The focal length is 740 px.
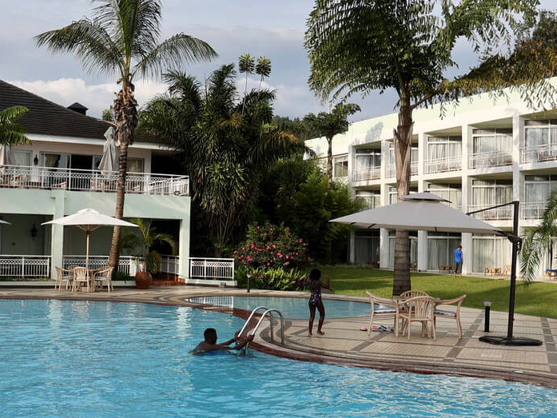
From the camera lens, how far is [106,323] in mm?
17519

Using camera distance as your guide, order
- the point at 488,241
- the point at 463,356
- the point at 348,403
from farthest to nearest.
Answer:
the point at 488,241
the point at 463,356
the point at 348,403

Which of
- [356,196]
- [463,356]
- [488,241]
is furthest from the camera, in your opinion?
[356,196]

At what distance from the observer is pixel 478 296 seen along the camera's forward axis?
27.5 m

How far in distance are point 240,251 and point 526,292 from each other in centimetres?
1090

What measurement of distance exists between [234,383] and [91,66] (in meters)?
16.6

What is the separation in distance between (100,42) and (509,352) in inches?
682

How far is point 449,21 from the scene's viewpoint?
65.0 feet

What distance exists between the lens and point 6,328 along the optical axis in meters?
16.2

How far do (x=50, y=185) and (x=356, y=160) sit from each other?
26541mm

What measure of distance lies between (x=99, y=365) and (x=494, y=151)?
30.7m

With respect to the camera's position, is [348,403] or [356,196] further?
[356,196]

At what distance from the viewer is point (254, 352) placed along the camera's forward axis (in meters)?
13.6

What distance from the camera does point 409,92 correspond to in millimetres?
20650

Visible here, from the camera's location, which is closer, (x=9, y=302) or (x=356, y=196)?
(x=9, y=302)

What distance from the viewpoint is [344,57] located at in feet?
66.6

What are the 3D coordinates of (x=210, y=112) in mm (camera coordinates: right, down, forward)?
(-2784, -3953, 30161)

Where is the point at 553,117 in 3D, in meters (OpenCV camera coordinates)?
(13.63, -4.53, 36.87)

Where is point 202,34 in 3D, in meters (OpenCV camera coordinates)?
(-2.77, -6.33, 26.83)

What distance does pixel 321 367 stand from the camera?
12.4m

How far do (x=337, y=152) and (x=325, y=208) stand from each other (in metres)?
14.2

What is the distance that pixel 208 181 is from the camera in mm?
29909

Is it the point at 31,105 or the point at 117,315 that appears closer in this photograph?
the point at 117,315
